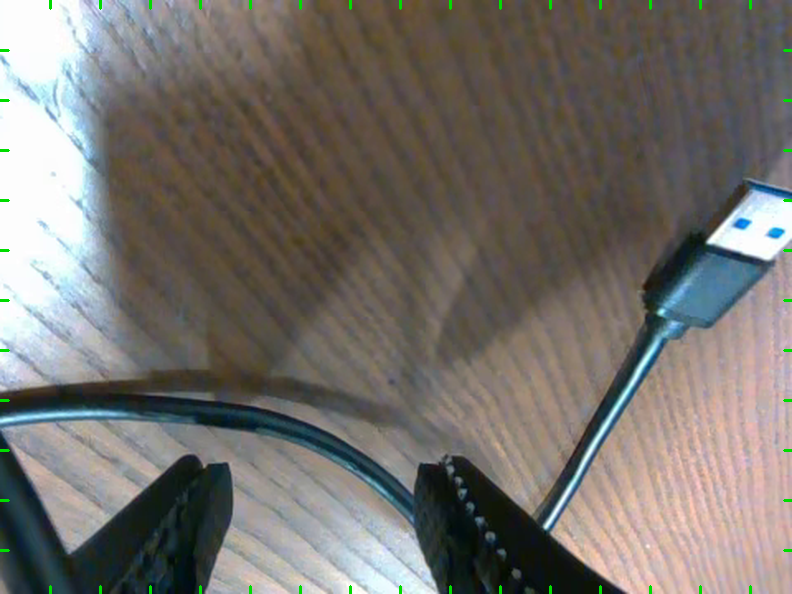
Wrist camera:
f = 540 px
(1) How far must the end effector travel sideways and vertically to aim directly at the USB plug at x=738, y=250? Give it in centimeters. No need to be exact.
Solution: right 8, then up 3
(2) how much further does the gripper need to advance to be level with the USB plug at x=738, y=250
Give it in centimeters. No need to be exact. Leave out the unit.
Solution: 3
